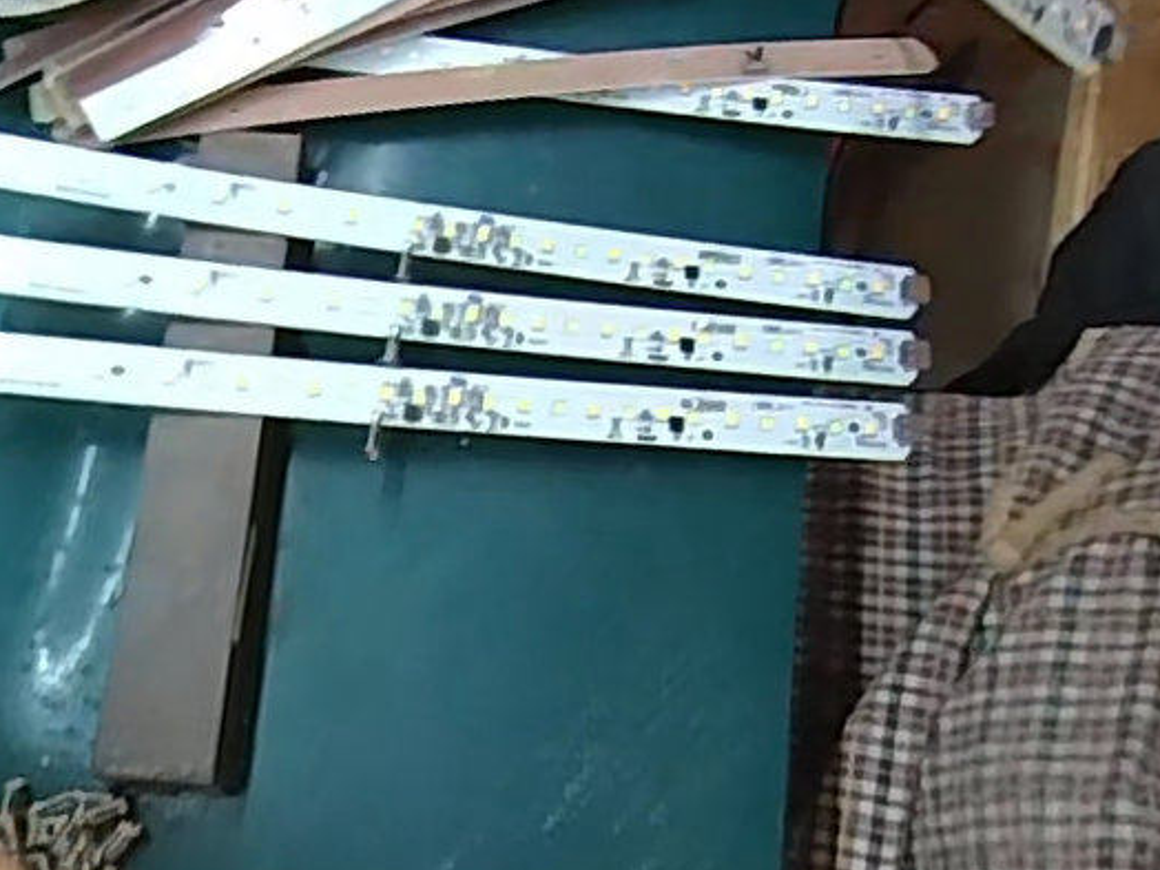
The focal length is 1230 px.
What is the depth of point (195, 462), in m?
0.340
